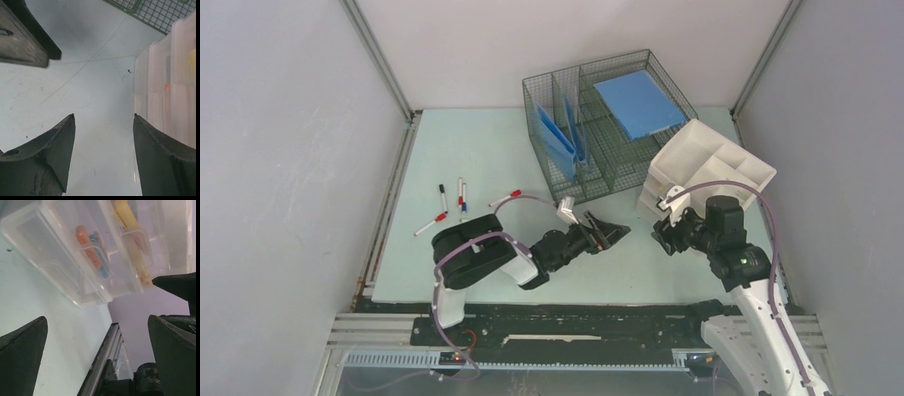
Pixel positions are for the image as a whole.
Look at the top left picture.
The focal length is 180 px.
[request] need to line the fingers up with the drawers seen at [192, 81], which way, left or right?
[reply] Right.
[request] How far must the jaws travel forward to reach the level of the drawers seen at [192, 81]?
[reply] 38 mm.
